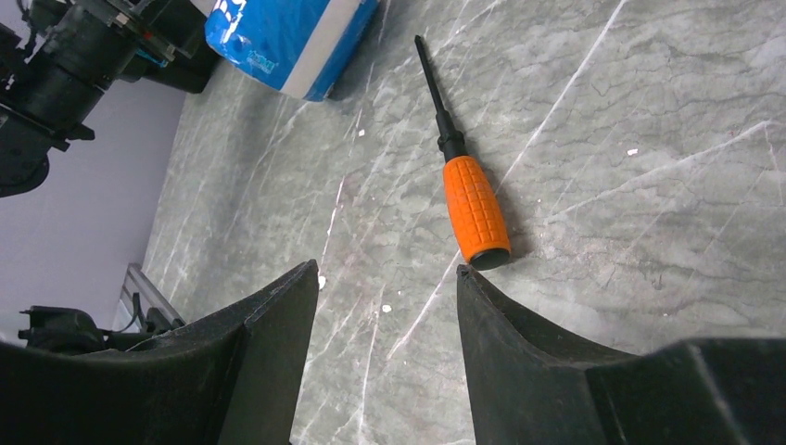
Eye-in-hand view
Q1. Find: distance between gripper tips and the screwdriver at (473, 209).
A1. 78 millimeters

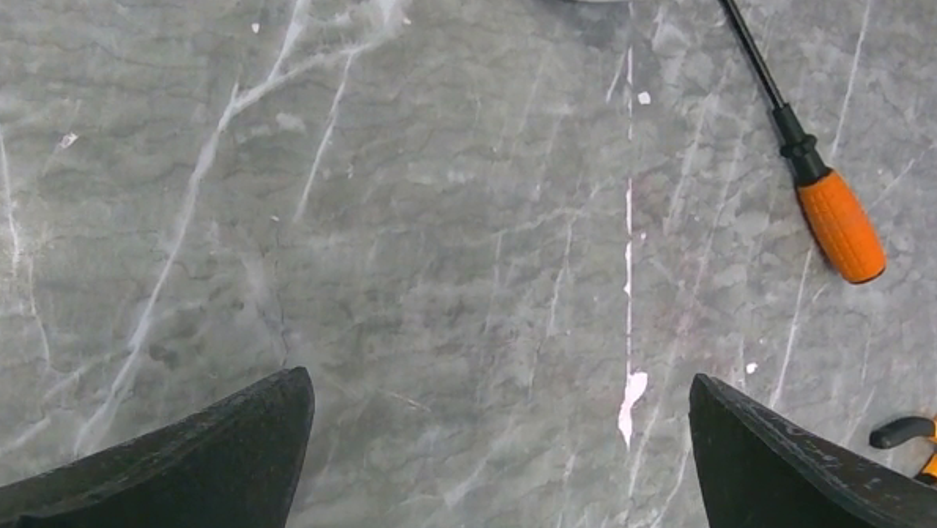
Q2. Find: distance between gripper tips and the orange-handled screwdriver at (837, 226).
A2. 272 millimeters

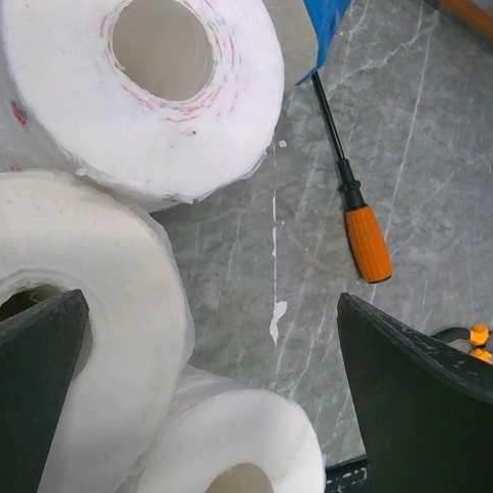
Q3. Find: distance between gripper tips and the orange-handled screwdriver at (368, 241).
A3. 246 millimeters

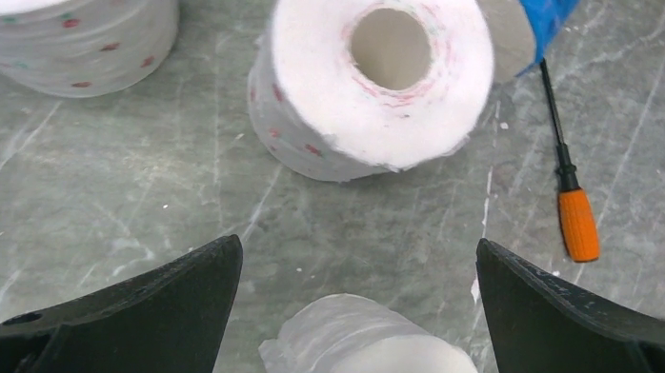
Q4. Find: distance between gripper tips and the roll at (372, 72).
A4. 88 millimeters

